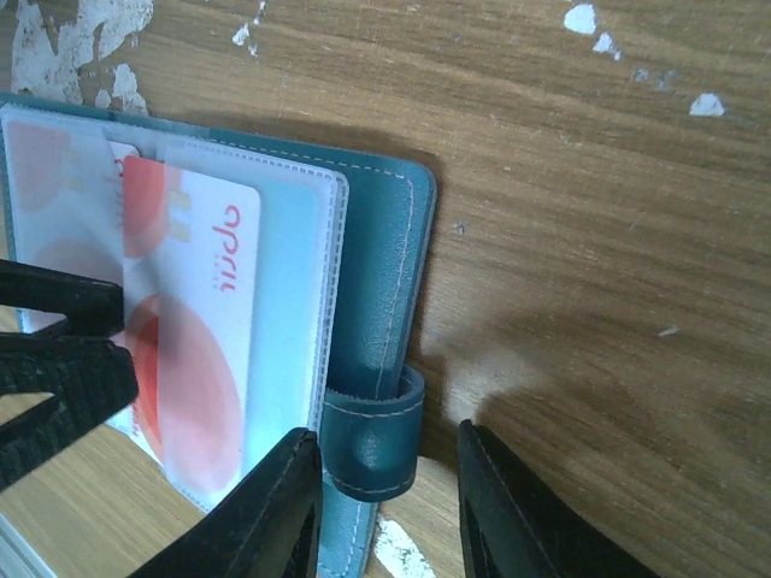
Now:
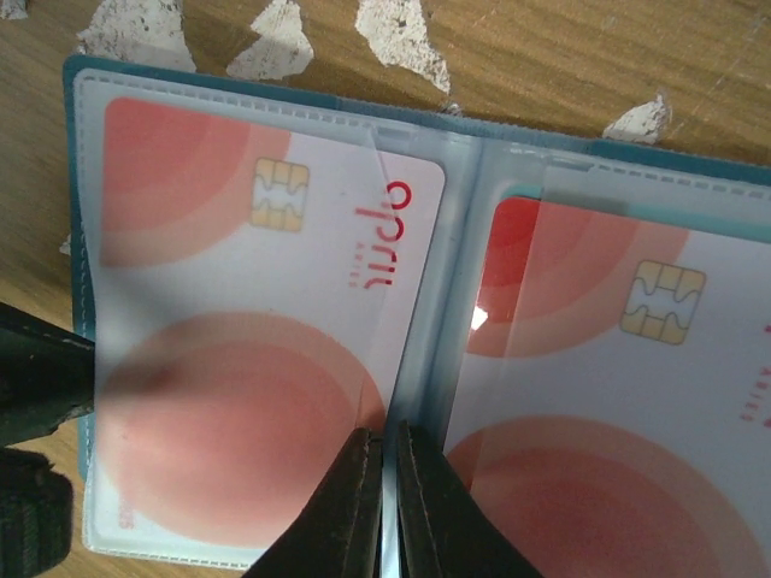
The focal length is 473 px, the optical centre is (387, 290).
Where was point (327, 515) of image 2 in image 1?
on the gripper
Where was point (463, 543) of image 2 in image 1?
on the gripper
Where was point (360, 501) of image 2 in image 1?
on the gripper
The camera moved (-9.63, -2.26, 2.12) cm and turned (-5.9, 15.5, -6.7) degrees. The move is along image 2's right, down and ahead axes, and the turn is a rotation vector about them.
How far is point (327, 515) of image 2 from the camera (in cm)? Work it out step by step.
In image 1: it moves with the camera, so can't triangulate
Estimated depth: about 6.1 cm
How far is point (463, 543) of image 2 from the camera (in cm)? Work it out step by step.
In image 1: it moves with the camera, so can't triangulate
Estimated depth: about 5.4 cm
